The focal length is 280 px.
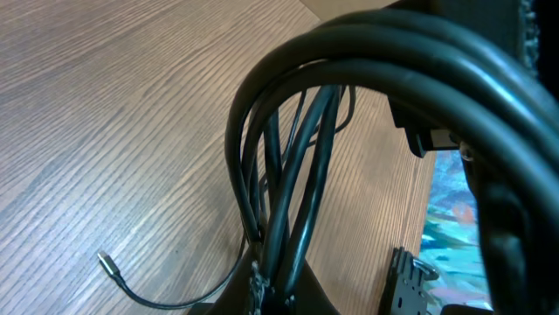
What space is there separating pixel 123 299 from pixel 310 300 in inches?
12.75

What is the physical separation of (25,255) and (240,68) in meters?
0.388

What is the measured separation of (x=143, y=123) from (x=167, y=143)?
0.134 ft

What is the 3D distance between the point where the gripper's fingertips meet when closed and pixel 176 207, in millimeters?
302

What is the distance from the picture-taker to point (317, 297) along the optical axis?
6.1 centimetres

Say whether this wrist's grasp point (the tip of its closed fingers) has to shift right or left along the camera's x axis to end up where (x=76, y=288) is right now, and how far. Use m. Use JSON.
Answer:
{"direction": "left", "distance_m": 0.209}

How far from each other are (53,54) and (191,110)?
18.5 centimetres

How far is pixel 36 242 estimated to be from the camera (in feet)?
0.945

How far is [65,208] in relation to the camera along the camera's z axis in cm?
31.0

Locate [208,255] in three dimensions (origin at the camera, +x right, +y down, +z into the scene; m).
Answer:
(-0.092, 0.123, 0.360)

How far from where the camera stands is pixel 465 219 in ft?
3.140

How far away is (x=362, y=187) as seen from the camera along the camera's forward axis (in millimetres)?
532

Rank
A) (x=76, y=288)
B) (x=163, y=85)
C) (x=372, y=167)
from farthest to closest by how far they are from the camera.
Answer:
(x=372, y=167) > (x=163, y=85) > (x=76, y=288)

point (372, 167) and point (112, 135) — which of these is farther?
point (372, 167)

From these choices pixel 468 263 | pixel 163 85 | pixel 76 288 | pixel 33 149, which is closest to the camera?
pixel 76 288

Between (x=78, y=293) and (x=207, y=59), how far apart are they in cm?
37.1

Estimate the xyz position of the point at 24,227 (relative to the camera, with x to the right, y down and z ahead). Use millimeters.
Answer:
(-263, 71, 288)

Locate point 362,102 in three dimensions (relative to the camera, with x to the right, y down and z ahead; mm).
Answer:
(182, -123, 632)

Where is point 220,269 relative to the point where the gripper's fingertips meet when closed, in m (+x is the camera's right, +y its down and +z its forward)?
(-0.075, 0.107, 0.265)

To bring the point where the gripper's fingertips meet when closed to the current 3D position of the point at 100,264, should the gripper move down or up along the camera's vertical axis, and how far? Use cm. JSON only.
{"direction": "down", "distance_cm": 8.2}

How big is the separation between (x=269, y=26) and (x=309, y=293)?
60.9 cm

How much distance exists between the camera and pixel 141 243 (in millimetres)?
331

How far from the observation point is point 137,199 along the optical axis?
34.8cm

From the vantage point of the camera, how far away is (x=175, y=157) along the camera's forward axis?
39.0 cm

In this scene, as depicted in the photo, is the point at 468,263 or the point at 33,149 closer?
the point at 33,149

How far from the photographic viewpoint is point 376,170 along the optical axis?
568mm

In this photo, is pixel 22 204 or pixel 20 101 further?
pixel 20 101
